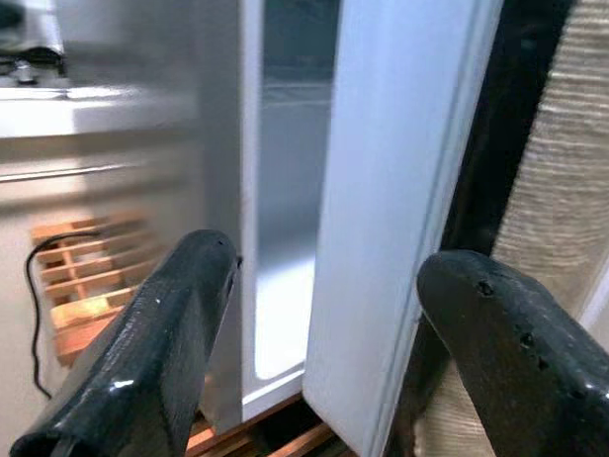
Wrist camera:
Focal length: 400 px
door position in the image ... (407, 171)
closest to lens, pixel (426, 50) or pixel (39, 203) ... pixel (426, 50)
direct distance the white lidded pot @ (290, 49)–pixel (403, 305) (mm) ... No white lidded pot in view.
